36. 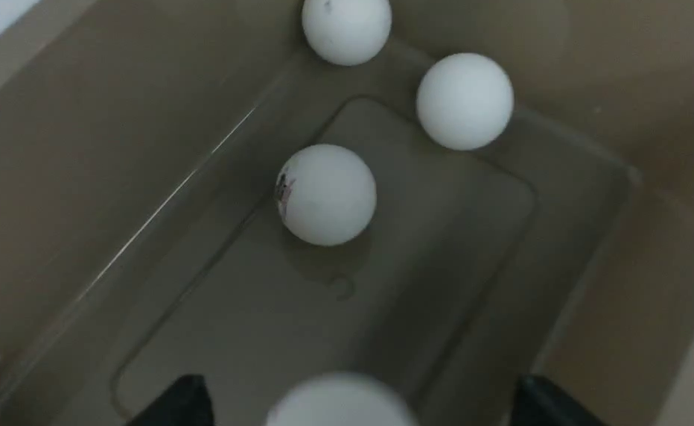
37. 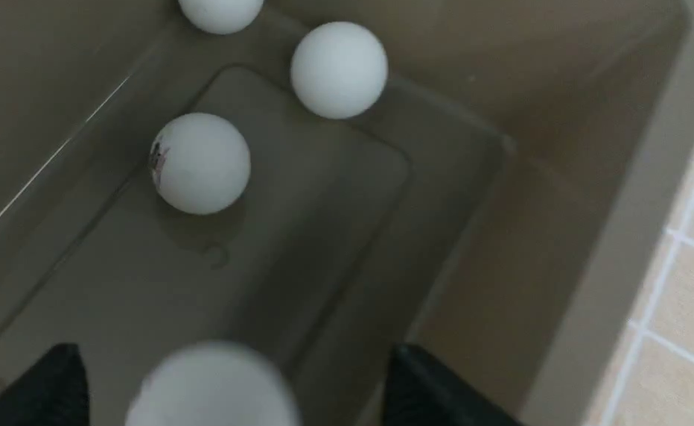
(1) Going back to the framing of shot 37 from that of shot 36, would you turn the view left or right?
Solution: right
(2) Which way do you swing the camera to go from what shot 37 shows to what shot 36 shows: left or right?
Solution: left
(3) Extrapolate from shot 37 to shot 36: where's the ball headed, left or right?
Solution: right
